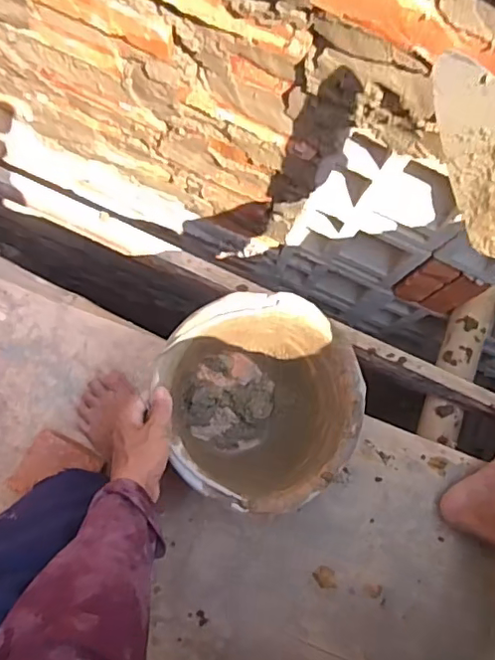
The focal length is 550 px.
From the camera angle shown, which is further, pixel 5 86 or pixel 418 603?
pixel 5 86

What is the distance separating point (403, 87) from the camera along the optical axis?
1.752 feet

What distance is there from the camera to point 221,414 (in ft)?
2.584

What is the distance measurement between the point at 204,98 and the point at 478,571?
0.737m

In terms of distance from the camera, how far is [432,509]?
0.798 metres

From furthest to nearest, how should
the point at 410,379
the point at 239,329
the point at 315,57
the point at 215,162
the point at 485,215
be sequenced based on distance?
the point at 410,379
the point at 215,162
the point at 239,329
the point at 315,57
the point at 485,215

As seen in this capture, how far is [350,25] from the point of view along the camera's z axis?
1.624 feet

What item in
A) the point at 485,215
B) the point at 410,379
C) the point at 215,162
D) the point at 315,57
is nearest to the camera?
the point at 485,215

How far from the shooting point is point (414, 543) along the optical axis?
790 mm

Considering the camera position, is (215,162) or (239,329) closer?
(239,329)

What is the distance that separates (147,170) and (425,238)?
461 mm

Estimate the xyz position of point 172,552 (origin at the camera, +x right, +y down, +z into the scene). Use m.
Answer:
(-0.109, 0.323, 0.774)

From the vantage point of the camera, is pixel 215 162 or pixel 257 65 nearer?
pixel 257 65

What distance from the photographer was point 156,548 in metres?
0.531

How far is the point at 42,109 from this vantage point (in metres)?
0.895

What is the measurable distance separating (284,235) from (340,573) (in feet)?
1.809

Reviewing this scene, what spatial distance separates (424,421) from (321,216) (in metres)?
0.378

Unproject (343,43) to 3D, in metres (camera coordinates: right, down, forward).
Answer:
(0.084, -0.246, 0.517)

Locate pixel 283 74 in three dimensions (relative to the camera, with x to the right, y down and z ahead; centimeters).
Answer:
(3.7, -25.4, 59.5)

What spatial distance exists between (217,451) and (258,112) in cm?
43.9

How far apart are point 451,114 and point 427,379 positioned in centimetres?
51.3

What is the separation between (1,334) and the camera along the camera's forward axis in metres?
0.829

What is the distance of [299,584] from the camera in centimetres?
77.8
